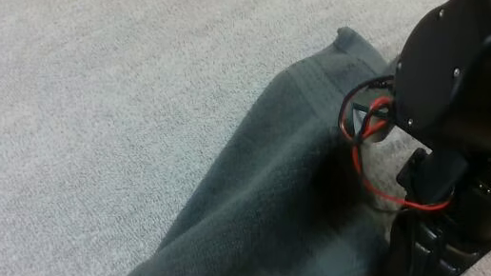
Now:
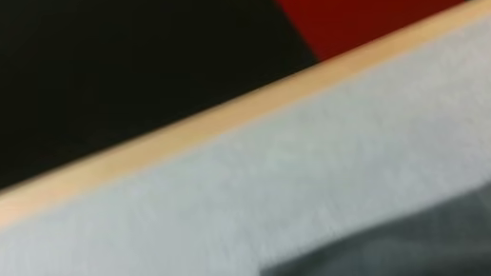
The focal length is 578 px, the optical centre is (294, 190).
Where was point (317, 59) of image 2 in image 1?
out of view
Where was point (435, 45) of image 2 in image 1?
out of view
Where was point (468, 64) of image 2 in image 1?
out of view
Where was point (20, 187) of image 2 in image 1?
out of view
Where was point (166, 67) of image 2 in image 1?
out of view
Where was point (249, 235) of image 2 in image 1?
out of view
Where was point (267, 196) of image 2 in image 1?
out of view
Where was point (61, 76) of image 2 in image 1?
out of view
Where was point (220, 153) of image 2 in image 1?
out of view
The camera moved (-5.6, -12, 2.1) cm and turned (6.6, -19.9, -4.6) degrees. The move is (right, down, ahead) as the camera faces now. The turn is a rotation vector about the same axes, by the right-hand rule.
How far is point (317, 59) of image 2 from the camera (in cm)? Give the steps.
Match in image 1: out of view, so can't triangulate
Estimated depth ~ 95.4 cm
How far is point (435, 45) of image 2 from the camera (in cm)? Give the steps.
Match in image 1: out of view, so can't triangulate
Estimated depth ~ 62.6 cm
